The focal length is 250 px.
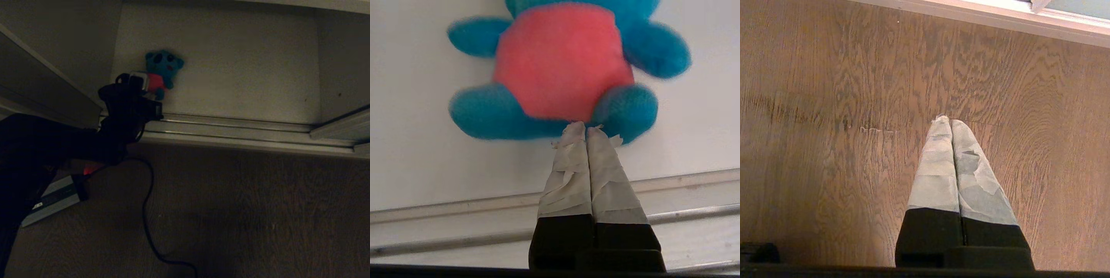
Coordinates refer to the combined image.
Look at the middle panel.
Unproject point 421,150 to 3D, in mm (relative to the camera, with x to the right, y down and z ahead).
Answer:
(-110, 10, 206)

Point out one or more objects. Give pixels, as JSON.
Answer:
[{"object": "small teal plush toy", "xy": [563, 65]}]

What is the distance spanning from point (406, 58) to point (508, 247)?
182 mm

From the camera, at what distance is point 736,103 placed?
0.647 ft

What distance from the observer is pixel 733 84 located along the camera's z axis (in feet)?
0.66

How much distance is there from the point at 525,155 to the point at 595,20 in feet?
0.36

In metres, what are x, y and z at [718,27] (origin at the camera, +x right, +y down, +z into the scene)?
(0.139, -0.094, 0.208)

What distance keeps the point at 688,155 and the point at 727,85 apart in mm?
67

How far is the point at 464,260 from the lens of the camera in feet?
0.62

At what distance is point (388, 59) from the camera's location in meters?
0.21

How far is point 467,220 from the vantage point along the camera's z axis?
19.9 cm

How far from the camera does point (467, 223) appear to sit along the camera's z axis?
0.650 ft

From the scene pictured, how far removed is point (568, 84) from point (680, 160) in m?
0.11

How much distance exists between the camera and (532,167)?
7.80 inches

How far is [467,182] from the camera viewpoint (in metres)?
0.20
